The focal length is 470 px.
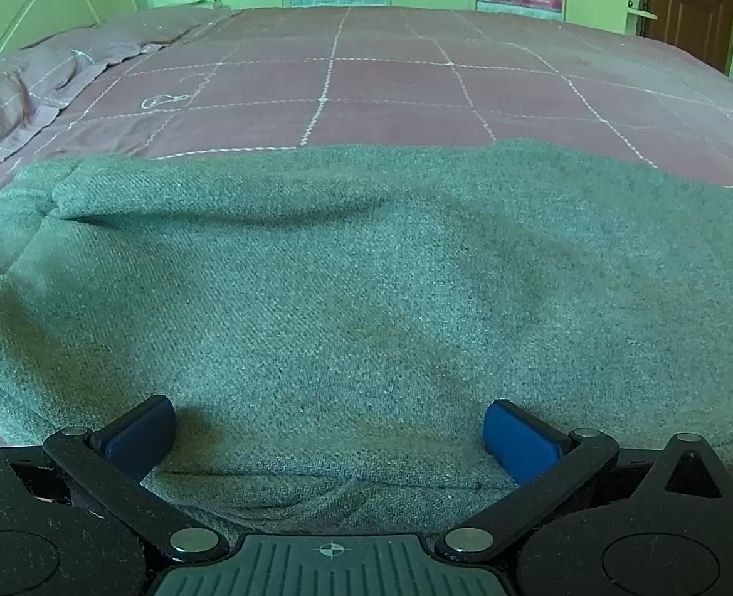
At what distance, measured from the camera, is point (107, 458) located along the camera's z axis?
0.09 m

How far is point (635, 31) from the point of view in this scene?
187.1 centimetres

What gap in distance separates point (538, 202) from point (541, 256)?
0.158 ft

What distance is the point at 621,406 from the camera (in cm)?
13.7

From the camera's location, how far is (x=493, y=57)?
587mm

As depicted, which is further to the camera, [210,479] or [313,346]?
[313,346]

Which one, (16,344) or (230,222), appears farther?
(230,222)

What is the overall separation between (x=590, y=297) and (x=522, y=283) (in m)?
0.03

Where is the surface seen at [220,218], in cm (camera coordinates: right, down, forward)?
(-5.9, -3.3, 18.5)

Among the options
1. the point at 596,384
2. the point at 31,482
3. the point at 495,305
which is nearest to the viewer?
the point at 31,482

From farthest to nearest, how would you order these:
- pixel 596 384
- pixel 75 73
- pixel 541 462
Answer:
1. pixel 75 73
2. pixel 596 384
3. pixel 541 462

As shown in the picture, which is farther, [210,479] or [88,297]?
[88,297]

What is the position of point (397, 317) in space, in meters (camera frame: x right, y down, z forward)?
(0.011, 0.007, 0.168)

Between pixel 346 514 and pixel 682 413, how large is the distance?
0.385ft

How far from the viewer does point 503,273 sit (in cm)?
19.1

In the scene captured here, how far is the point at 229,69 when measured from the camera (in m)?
0.51

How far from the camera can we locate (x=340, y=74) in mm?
485

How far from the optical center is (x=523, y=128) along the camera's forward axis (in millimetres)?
380

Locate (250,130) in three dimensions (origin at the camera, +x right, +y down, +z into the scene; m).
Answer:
(-0.093, -0.136, 0.358)

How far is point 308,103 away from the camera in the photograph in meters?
0.41

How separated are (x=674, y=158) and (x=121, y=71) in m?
0.69

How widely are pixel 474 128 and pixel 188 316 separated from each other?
296mm

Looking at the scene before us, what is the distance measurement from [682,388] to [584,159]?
18.2 centimetres
